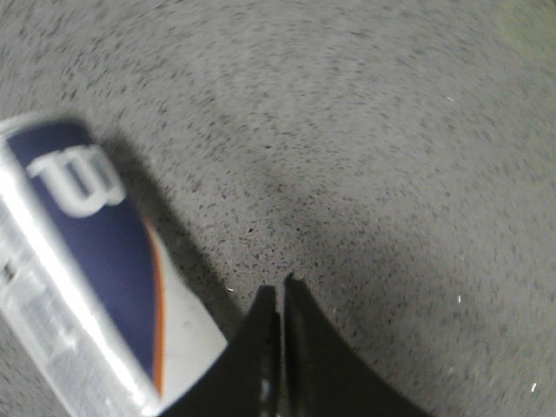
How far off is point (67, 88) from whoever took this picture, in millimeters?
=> 249
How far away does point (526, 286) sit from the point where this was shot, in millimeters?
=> 279
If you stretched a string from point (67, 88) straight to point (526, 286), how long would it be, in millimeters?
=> 309
